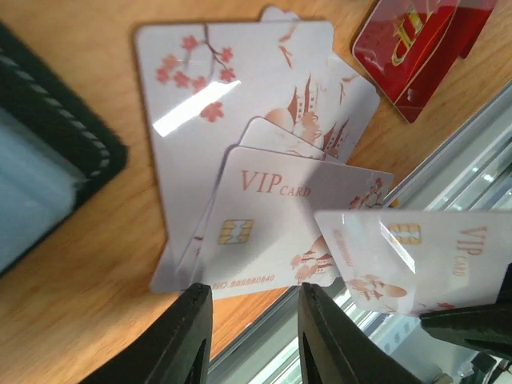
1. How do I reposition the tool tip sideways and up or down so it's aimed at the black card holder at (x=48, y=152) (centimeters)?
3.9 cm left; 5.3 cm up
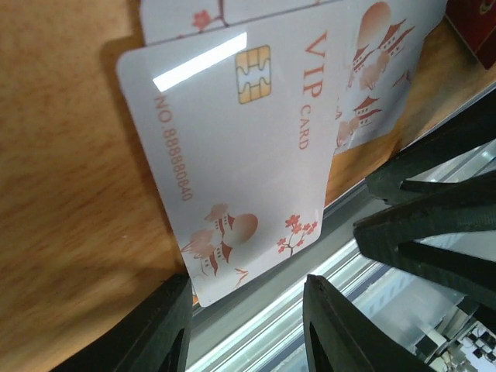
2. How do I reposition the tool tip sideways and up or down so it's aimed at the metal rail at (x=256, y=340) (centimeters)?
0.4 cm right; 6.3 cm down
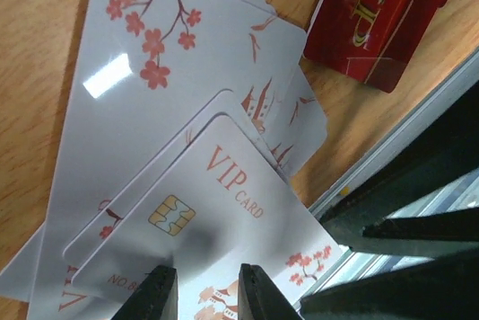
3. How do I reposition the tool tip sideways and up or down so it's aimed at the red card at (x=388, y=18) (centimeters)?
5.3 cm right; 6.4 cm up
